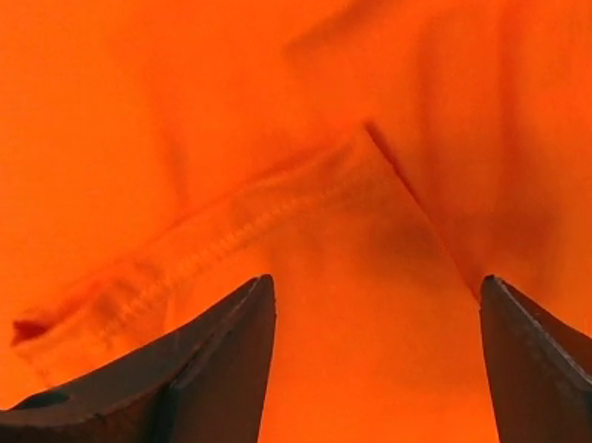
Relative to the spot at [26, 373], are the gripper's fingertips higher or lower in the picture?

higher

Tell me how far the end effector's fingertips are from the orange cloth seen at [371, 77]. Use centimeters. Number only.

6.5

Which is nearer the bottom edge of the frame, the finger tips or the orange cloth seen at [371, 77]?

the finger tips

